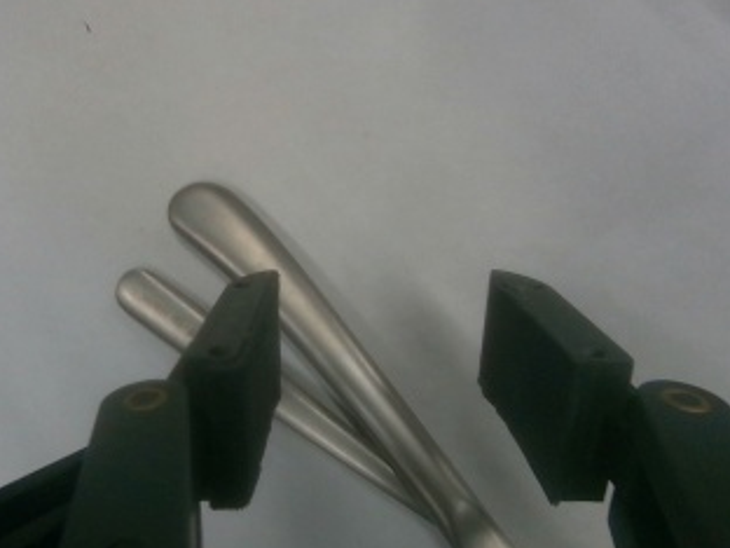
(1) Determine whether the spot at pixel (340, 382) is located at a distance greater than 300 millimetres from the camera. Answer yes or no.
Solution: no
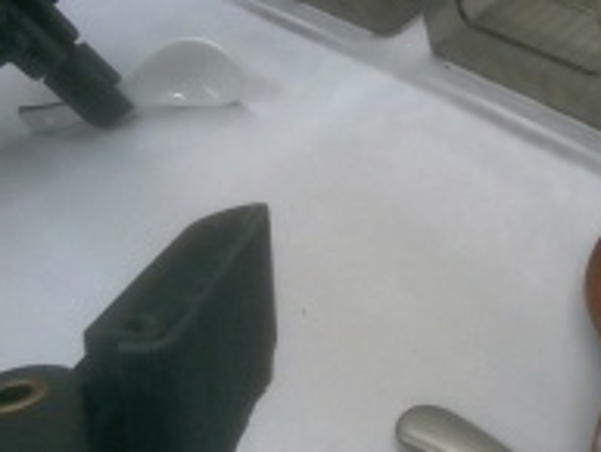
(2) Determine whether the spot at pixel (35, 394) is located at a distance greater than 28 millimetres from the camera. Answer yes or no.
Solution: yes
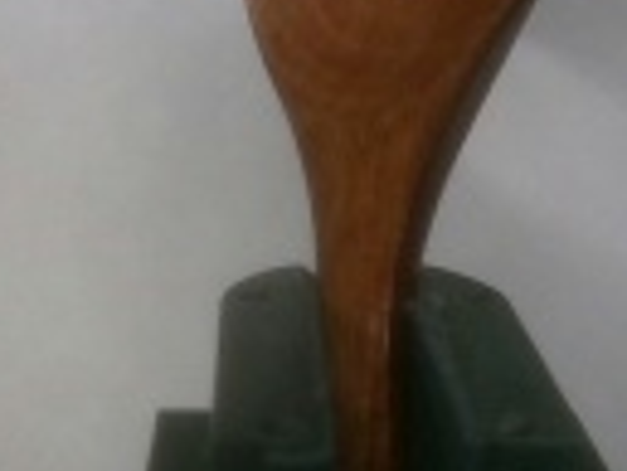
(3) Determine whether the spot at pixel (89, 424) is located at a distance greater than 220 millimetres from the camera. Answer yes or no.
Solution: no
